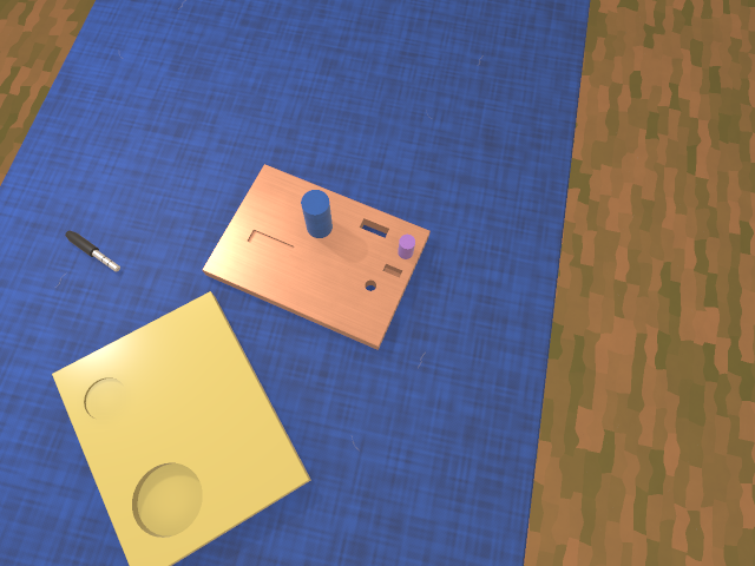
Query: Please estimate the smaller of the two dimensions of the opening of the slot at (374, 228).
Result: About 0.011 meters
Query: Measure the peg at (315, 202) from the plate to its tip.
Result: About 0.048 meters
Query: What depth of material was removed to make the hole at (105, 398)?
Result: About 0.003 meters
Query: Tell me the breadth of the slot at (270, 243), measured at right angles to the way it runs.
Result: About 0.013 meters
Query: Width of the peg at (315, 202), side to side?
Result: About 0.024 meters
